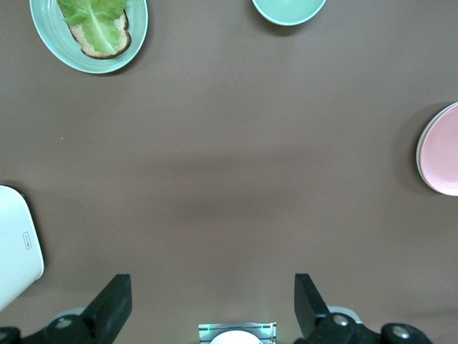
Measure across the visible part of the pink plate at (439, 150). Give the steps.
True size ≈ 15.8 cm
Opposite edges: (436, 115), (436, 191)
Size in the image = 191 − 115 = 76 px
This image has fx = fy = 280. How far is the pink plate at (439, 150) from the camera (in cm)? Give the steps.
Depth = focal length × true size / size in the image = 280 × 15.8 / 76 = 58.2 cm
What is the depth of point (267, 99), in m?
0.540
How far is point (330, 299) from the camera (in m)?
0.670
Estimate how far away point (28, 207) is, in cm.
59.7
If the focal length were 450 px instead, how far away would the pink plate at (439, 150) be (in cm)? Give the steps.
Depth = focal length × true size / size in the image = 450 × 15.8 / 76 = 93.6 cm
